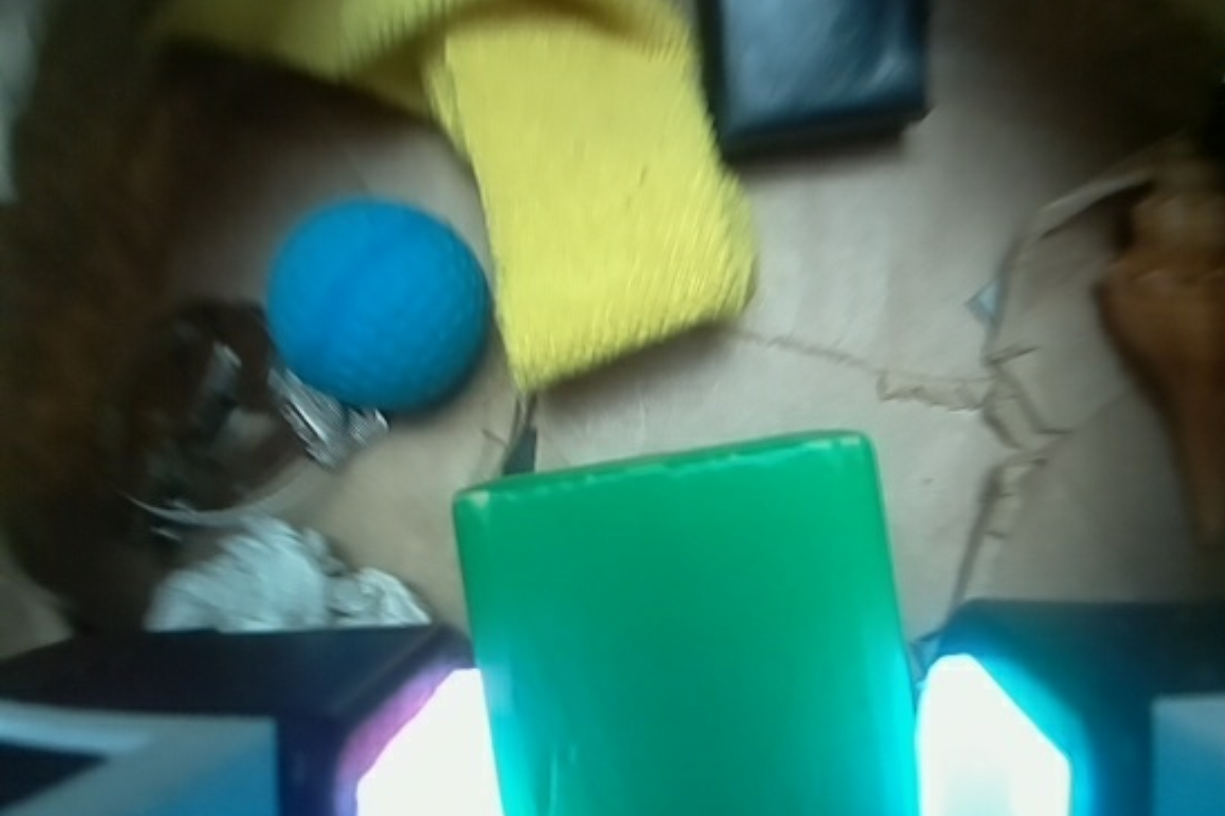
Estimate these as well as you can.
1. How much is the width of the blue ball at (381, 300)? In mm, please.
Best guess: 39 mm.
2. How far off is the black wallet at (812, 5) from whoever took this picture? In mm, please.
The black wallet at (812, 5) sits about 144 mm away.
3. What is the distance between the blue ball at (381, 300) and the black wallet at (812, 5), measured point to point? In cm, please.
About 10.1 cm.
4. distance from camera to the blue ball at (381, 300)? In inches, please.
It's roughly 5.0 in from the lens.
